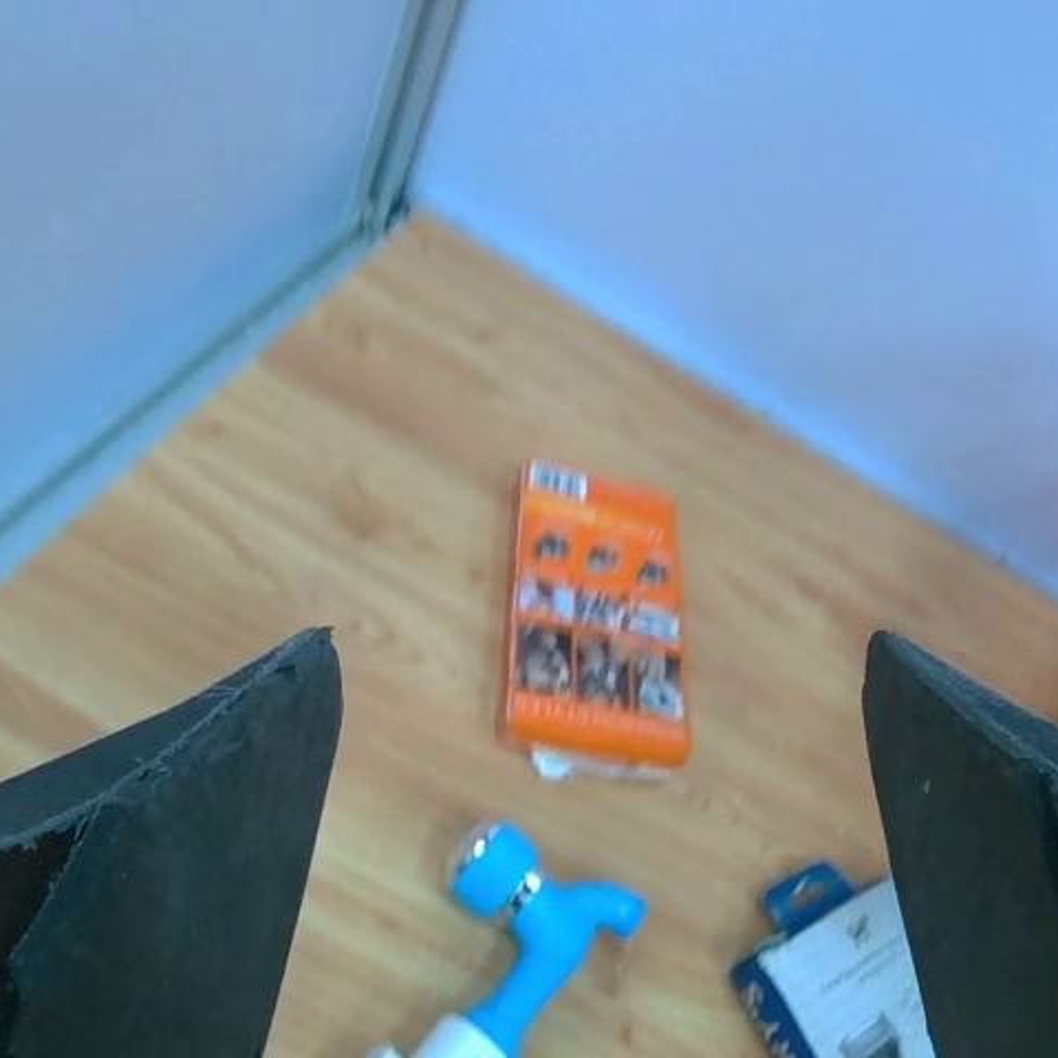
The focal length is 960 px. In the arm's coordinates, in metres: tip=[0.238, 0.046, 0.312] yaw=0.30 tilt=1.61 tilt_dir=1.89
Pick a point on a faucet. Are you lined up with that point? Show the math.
Faucet: pixel (552, 913)
Going straight down, the gripper lands: below the picture
Error right in the picture ~ 0.088 m
Error up in the picture ~ 0.061 m
Picture right, in the arm's axes = (cos(yaw), sin(yaw)) = (cos(0.30), sin(0.30)) = (0.955, 0.296)
Picture up, in the arm's axes = (-sin(yaw), cos(yaw)) = (-0.296, 0.955)
Move = error right * picture right + error up * picture up = 0.088 * (0.955, 0.296) + 0.061 * (-0.296, 0.955) = (0.066, 0.084) m
Target = tip + move = (0.238, 0.046) + (0.066, 0.084) = (0.304, 0.130) m
Distance to move = sqrt(0.066**2 + 0.084**2) = 0.107 m
Lined up (within 0.02 m)? 0.107 >= 0.02, so no
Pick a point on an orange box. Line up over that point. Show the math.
Orange box: pixel (598, 605)
Going straight down, the gripper lands: below the picture
Error right in the picture ~ 0.107 m
Error up in the picture ~ 0.230 m
Picture right, in the arm's axes = (cos(yaw), sin(yaw)) = (cos(0.30), sin(0.30)) = (0.955, 0.296)
Picture up, in the arm's axes = (-sin(yaw), cos(yaw)) = (-0.296, 0.955)
Move = error right * picture right + error up * picture up = 0.107 * (0.955, 0.296) + 0.230 * (-0.296, 0.955) = (0.034, 0.251) m
Target = tip + move = (0.238, 0.046) + (0.034, 0.251) = (0.272, 0.297) m
Distance to move = sqrt(0.034**2 + 0.251**2) = 0.253 m
Lined up to begin with (within 0.02 m)? 0.253 >= 0.02, so no
